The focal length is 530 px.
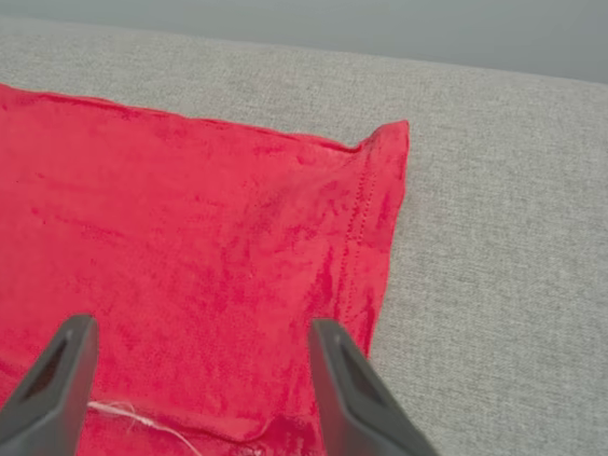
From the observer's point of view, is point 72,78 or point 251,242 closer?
point 251,242

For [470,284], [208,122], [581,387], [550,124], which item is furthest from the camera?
[550,124]

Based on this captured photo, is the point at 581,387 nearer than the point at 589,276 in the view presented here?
Yes

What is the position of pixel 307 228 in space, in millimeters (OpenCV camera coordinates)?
(1, 0, 232)

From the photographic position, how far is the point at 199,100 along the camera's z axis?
0.301 m

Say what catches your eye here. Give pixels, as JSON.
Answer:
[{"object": "loose white thread", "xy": [149, 423]}]

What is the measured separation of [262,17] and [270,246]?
0.409 metres

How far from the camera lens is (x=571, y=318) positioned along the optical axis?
0.744 feet

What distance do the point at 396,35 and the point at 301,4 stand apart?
95 mm

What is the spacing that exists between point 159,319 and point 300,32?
0.442 metres

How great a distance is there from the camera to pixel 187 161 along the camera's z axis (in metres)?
0.259

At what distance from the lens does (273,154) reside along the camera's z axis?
26.6 centimetres

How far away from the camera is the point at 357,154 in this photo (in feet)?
0.865

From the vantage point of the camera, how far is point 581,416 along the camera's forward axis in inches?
7.85

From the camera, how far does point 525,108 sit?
0.330 metres

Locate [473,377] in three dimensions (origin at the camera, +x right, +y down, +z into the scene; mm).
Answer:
(59, 54, 203)

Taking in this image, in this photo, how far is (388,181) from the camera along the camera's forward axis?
24.6 cm

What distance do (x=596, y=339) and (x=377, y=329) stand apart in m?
0.081
